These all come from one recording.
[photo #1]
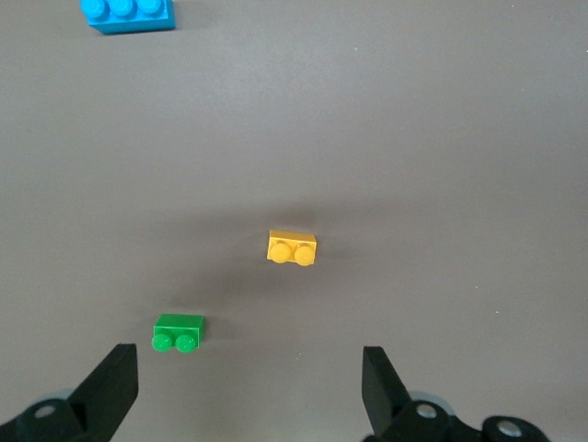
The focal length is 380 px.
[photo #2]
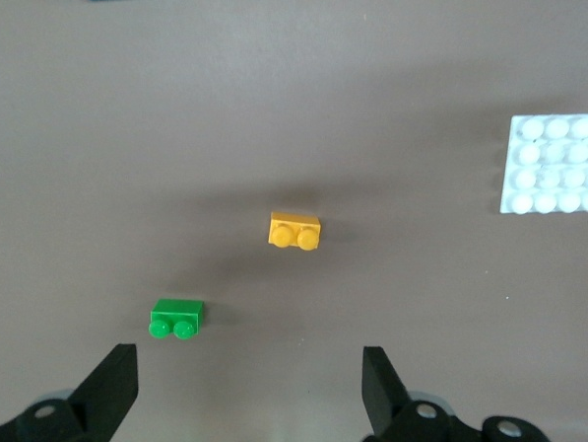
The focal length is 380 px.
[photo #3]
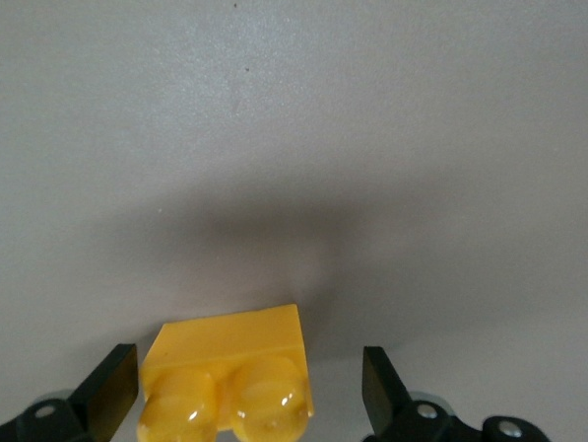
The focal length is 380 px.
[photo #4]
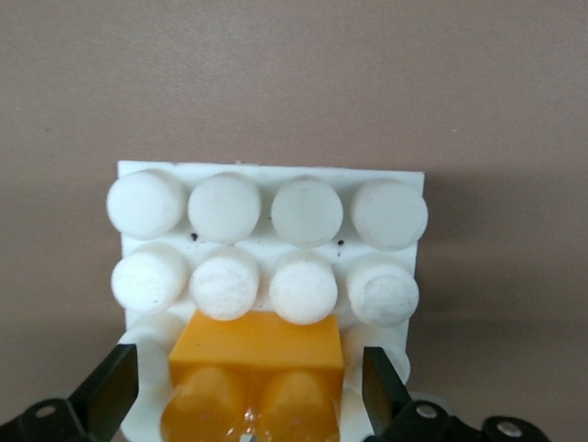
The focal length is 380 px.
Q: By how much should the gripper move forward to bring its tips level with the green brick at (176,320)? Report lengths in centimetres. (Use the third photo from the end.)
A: 32.5
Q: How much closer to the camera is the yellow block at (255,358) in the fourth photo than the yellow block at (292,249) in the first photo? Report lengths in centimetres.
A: 36.0
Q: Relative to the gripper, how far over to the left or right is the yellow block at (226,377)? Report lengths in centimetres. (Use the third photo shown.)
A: 0.8 to the left
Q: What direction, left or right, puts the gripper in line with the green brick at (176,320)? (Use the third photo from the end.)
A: left
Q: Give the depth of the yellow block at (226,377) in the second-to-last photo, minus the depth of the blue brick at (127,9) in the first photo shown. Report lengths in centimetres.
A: -28.8
